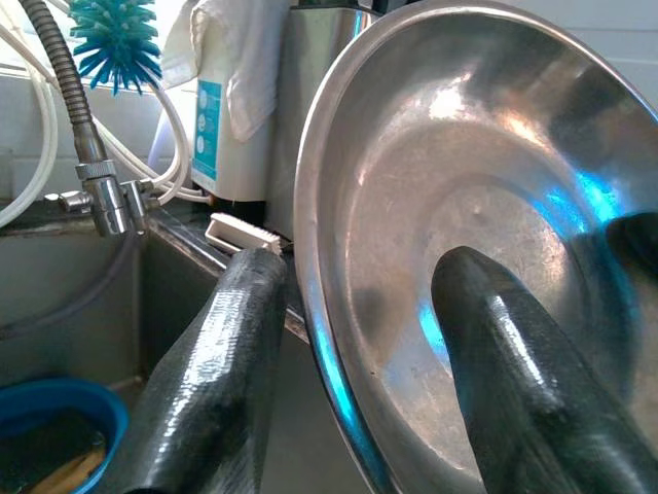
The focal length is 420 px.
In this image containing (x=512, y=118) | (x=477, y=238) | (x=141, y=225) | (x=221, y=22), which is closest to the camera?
(x=477, y=238)

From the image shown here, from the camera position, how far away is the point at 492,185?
0.535 ft

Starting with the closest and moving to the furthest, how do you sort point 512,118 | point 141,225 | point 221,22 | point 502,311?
point 502,311 < point 512,118 < point 141,225 < point 221,22

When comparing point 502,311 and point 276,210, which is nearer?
point 502,311

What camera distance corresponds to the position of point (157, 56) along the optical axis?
29.7 cm

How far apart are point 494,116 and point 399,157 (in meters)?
0.056

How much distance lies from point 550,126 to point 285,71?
29.2 centimetres

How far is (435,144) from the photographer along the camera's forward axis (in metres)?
0.152

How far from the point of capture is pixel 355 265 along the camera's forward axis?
0.120 metres

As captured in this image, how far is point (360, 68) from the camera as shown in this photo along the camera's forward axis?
112mm

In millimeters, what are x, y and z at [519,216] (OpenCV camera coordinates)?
(76, -11, 165)

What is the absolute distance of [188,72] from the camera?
0.464 meters

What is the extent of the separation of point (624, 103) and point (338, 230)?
14.2cm

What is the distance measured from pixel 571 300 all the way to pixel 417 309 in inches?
3.13

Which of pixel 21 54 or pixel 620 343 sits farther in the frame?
pixel 21 54

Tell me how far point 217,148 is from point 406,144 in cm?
33.8

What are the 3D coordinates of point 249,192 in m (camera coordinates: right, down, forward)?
(-0.092, -0.057, 0.451)

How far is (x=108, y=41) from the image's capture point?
277 millimetres

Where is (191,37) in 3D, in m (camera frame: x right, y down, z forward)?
(-0.146, -0.214, 0.421)

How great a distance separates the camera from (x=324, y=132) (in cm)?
10.0

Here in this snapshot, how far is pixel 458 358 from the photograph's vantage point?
83mm

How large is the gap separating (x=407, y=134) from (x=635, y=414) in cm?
13.7

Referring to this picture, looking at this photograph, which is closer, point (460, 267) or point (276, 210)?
point (460, 267)
